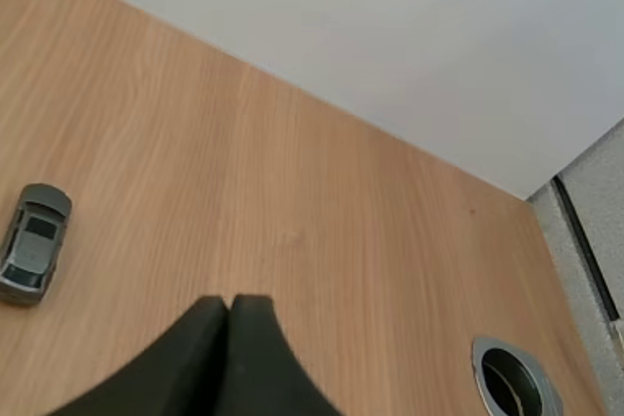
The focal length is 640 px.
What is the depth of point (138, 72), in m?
0.450
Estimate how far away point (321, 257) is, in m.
0.428
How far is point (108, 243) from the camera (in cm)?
34.4
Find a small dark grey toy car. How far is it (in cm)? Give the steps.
Location: (27, 262)
Endpoints: (5, 236), (58, 253)
Apparent span = √((58 - 5)² + (253 - 236)²) = 56 px
True span ≈ 2.5 cm
Distance = focal length · true span / apparent span = 640 · 2.5 / 56 = 28.6 cm
